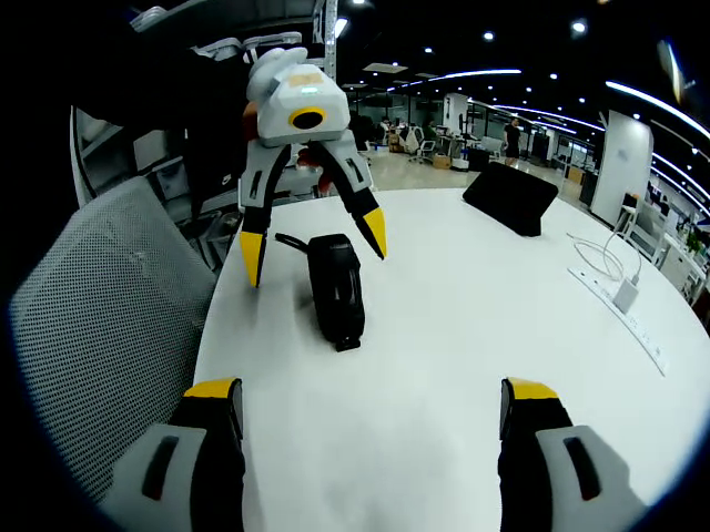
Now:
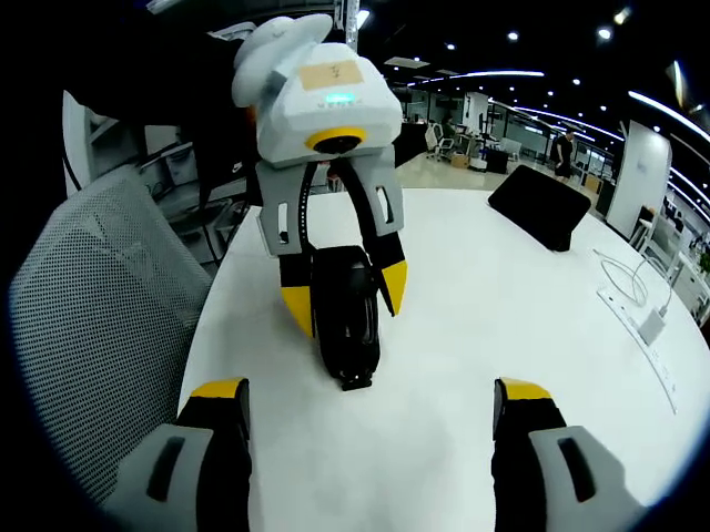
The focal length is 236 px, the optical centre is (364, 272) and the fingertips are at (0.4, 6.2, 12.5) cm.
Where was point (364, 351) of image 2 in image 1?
[352, 317]
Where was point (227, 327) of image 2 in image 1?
[232, 327]
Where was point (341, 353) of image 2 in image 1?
[332, 315]
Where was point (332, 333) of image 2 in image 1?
[324, 296]
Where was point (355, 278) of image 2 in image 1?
[340, 256]
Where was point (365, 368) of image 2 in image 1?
[355, 332]
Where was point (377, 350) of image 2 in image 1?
[362, 315]
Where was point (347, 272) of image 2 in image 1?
[334, 251]
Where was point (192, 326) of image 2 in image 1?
[200, 326]
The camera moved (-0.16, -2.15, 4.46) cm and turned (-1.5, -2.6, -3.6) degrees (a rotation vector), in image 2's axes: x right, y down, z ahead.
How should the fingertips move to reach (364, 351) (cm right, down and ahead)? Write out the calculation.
In image 1: (352, 317)
Lens distortion: small
Without the rotation = (352, 317) rotated by (1.5, 2.6, 3.6) degrees = (360, 310)
Disparity in y = 310 − 351 = -41 px
Pixels from centre = 310 − 272 = 38 px
Depth = (focal length × move down − pixels from centre × move ahead) ÷ disparity = (236 × (-2.15) − 38 × 4.46) ÷ (-41) = (-507.4 − 169.48) ÷ (-41) = -676.88 ÷ (-41) = 16.5 cm
Right of the camera ≈ 0.0 cm
Down from the camera ≈ 5.8 cm
Offset = (right, down, depth) − fingertips = (0.0, 5.8, 16.5) − (0.4, 6.2, 12.5) = (-0.4, -0.4, 4.0) cm
Between the fingers? no
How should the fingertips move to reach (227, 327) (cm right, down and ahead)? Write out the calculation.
In image 1: (232, 327)
Lens distortion: too large to triangulate
Estimated depth ≈ 21.5 cm
Right of the camera ≈ -14.4 cm
Down from the camera ≈ 5.8 cm
Offset = (right, down, depth) − fingertips = (-14.4, 5.8, 21.5) − (0.4, 6.2, 12.5) = (-14.8, -0.4, 9.0) cm
Between the fingers? no
